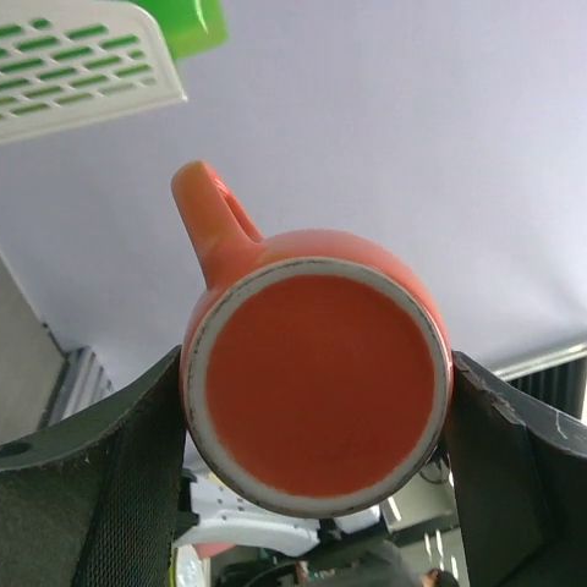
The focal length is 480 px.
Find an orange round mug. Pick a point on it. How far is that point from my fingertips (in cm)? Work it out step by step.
Where the fingertips would meet: at (324, 355), depth ≈ 14.9 cm
Orange round mug: at (316, 351), depth ≈ 10.5 cm
Ahead = object depth − fingertip depth = 10.5 − 14.9 = -4.4 cm
Right of the fingertips ≈ -0.1 cm
Down from the fingertips ≈ -0.6 cm
Total distance = √(ahead² + right² + down²) = √((-4.4)² + (-0.1)² + (-0.6)²) = 4.4 cm
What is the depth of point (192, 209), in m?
0.148
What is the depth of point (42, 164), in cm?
59.0
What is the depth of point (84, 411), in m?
0.090
